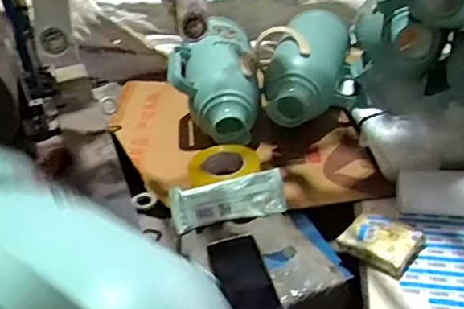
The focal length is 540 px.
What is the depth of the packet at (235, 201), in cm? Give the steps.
Endpoints: (171, 212), (284, 190)
True size ≈ 19.5 cm
Apparent size = √((284 - 171)² + (212 - 190)²) = 115 px
Depth = focal length · true size / apparent size = 540 · 19.5 / 115 = 91.6 cm
